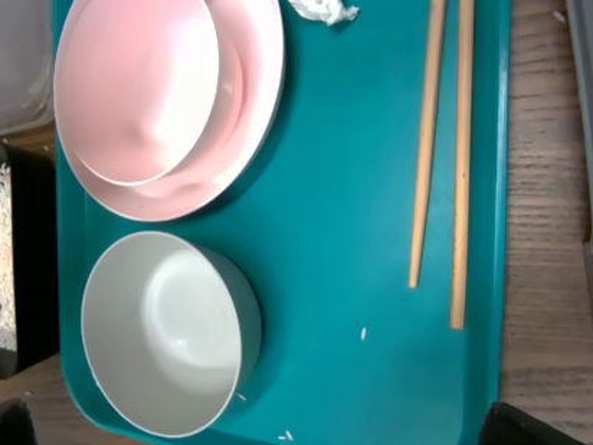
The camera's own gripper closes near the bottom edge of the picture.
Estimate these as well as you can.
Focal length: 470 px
(1) How far is the round plate at (252, 85) from the end effector fingertips, in millimeters? A rough figure will do.
Solution: about 217 millimetres
(2) How far in front of the end effector tip, along its axis, is the chopsticks at (462, 146), in millimeters? A rough figure will do.
Solution: about 155 millimetres
(3) Quick one: fingertip distance to the pinkish bowl at (137, 88), in millimeters? A rough figure will do.
Solution: about 279 millimetres
(4) You're looking through the wrist camera. How would you move to aim straight at the chopsticks at (462, 146), in millimeters? A rough figure will do.
Solution: 99 millimetres to the right / 26 millimetres up
